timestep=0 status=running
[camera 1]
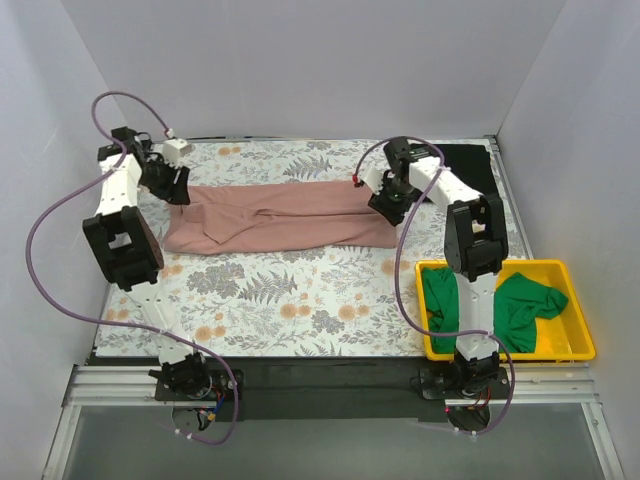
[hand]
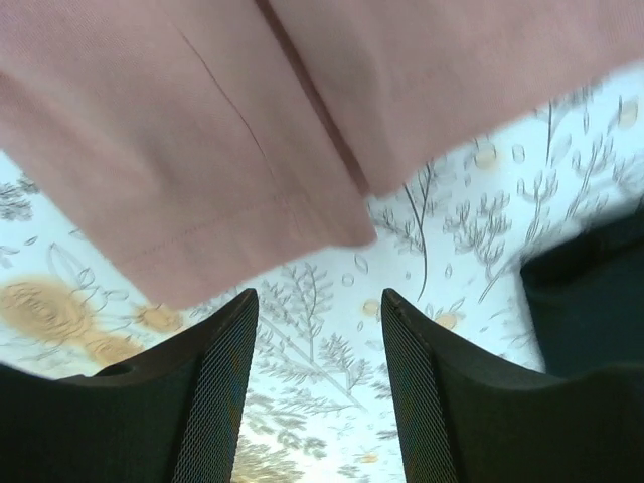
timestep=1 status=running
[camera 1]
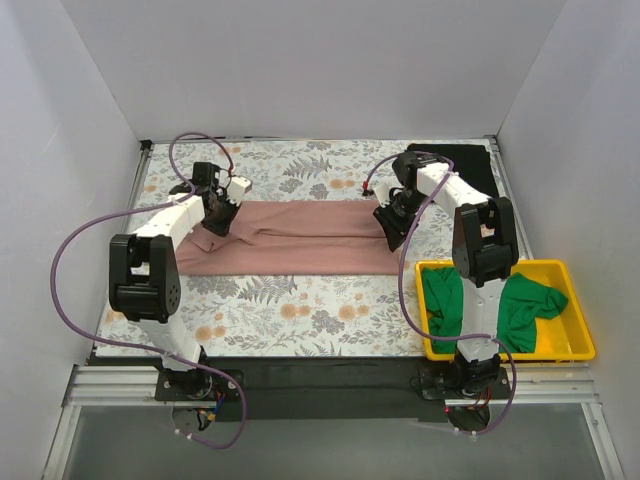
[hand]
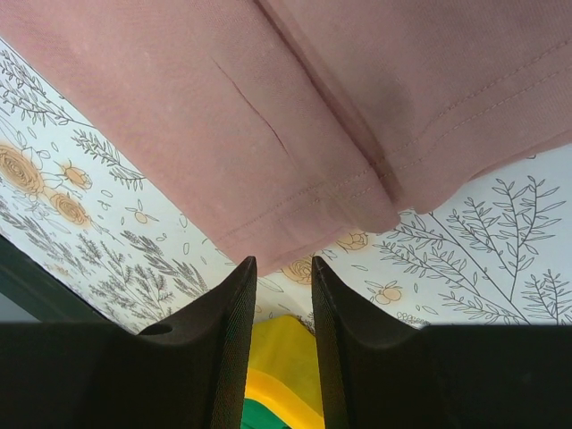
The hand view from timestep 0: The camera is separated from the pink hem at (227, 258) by 17.8cm.
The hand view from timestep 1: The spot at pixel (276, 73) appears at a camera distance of 13.7cm.
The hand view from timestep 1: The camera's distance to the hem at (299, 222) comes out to 17.3cm.
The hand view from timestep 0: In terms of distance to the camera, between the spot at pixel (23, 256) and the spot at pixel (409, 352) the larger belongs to the spot at pixel (23, 256).
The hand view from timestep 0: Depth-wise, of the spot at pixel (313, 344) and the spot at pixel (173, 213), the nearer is the spot at pixel (173, 213).
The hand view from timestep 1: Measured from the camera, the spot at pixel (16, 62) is 17.9cm away.
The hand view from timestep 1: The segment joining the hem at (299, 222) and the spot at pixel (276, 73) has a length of 7.0cm.
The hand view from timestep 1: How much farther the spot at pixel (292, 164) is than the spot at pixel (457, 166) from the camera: 3.1cm.
